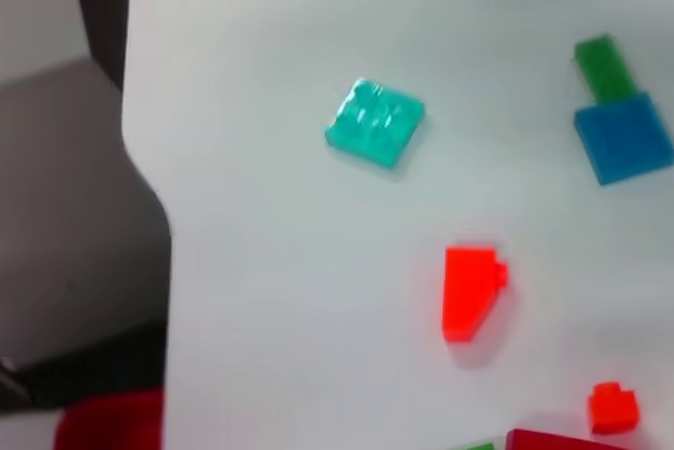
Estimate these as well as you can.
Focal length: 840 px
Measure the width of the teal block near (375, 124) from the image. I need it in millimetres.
~33 millimetres
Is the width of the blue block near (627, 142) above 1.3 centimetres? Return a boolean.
true
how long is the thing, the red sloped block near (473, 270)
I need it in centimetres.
~3.2 centimetres
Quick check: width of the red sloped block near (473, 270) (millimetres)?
~19 millimetres
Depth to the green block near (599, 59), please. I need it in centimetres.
~35.4 centimetres
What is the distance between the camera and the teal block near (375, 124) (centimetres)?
~34.8 centimetres
